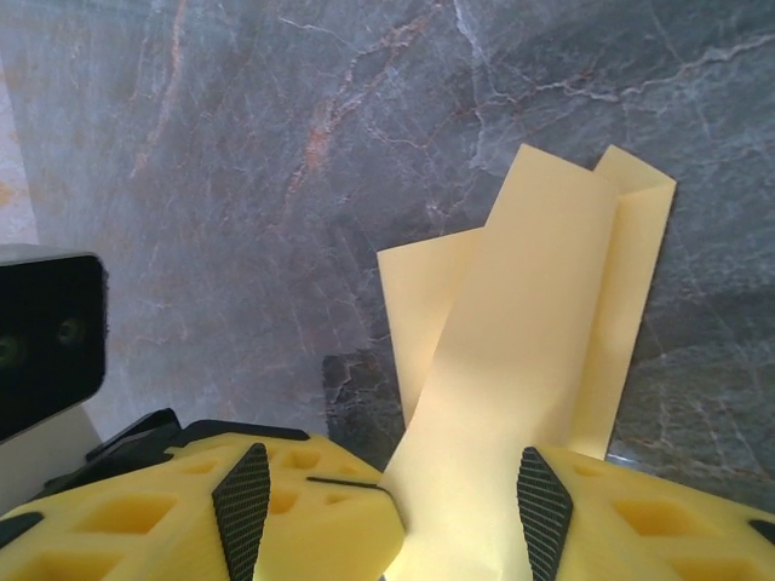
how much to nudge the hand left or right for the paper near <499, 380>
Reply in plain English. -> 22 millimetres to the right, roughly.
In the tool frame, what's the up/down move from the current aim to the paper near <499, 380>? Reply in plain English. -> Jog 12 millimetres up.
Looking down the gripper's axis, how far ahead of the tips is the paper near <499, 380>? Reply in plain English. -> 11 millimetres ahead.
